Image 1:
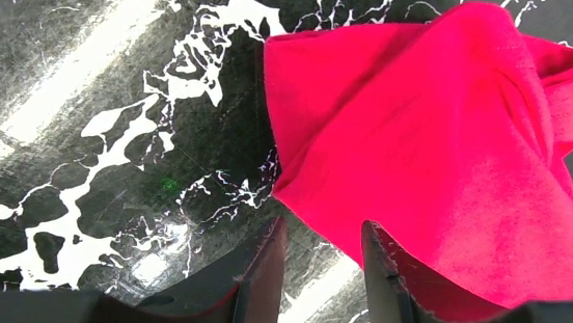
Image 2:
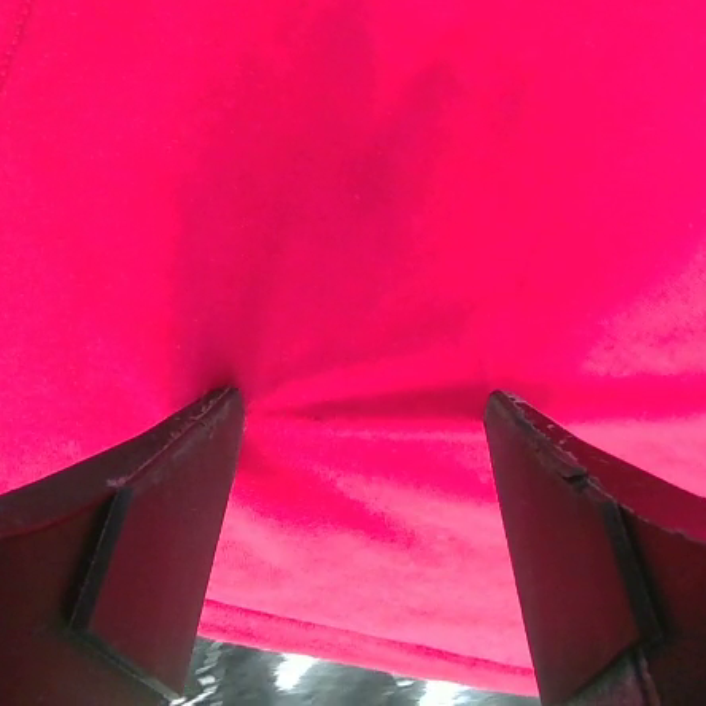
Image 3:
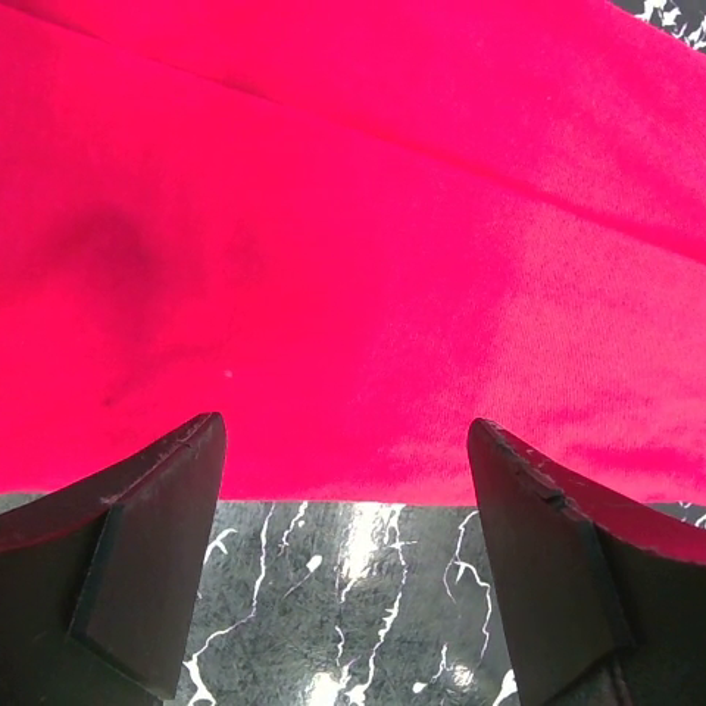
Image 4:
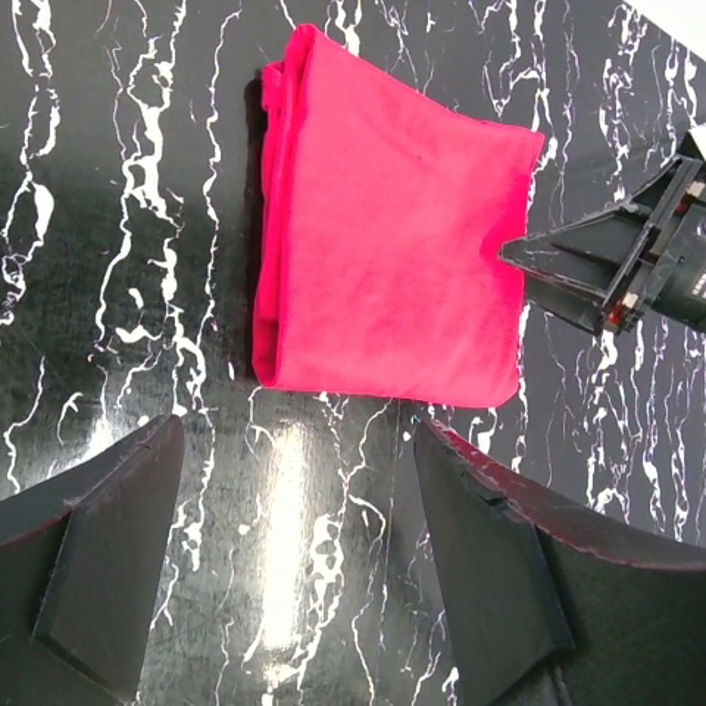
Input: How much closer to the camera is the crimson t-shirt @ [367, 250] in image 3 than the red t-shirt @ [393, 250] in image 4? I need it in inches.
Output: 7.2 inches.
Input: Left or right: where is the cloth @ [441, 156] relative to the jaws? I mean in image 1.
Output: Right.
